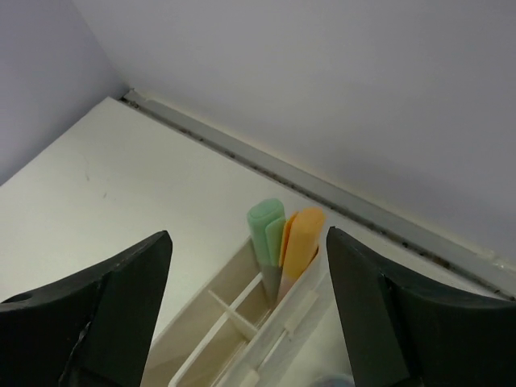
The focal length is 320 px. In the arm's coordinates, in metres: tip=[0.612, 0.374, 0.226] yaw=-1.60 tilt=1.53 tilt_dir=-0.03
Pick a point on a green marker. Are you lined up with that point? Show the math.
Green marker: at (266, 219)
Spot straight below the gripper: (272, 292)
Offset right in the picture ≈ 0.005 m
Offset up in the picture ≈ 0.023 m
Picture right, in the arm's axes = (cos(yaw), sin(yaw)) = (cos(-1.60), sin(-1.60)) = (-0.029, -1.000)
Picture up, in the arm's axes = (-sin(yaw), cos(yaw)) = (1.000, -0.029)
Move = offset right * picture right + offset up * picture up = 0.005 * (-0.029, -1.000) + 0.023 * (1.000, -0.029) = (0.023, -0.006) m
Goal = tip + move = (0.612, 0.374) + (0.023, -0.006) = (0.635, 0.368) m
Length of the move = sqrt(0.023^2 + (-0.006)^2) = 0.024 m
Lined up (within 0.02 m)? 0.024 >= 0.02, so no
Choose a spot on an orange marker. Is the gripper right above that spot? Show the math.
Orange marker: at (305, 235)
Spot straight below the gripper: (272, 292)
Offset right in the picture ≈ 0.026 m
Offset up in the picture ≈ 0.011 m
Picture right, in the arm's axes = (cos(yaw), sin(yaw)) = (cos(-1.60), sin(-1.60)) = (-0.029, -1.000)
Picture up, in the arm's axes = (-sin(yaw), cos(yaw)) = (1.000, -0.029)
Move = offset right * picture right + offset up * picture up = 0.026 * (-0.029, -1.000) + 0.011 * (1.000, -0.029) = (0.010, -0.026) m
Goal = tip + move = (0.612, 0.374) + (0.010, -0.026) = (0.622, 0.348) m
Length of the move = sqrt(0.010^2 + (-0.026)^2) = 0.028 m
Lined up (within 0.02 m)? 0.028 >= 0.02, so no
